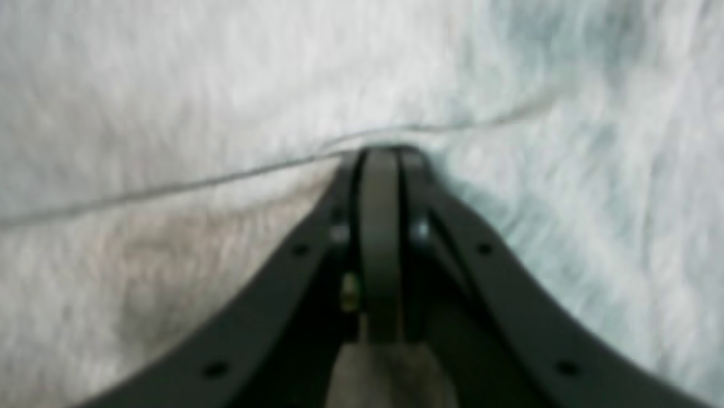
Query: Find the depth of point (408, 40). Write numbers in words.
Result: Twelve centimetres
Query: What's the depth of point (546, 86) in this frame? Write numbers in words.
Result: Eleven centimetres
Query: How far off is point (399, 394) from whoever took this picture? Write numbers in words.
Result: Eleven centimetres
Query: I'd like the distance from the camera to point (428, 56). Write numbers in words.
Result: Twelve centimetres
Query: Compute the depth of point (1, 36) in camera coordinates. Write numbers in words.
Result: Thirteen centimetres
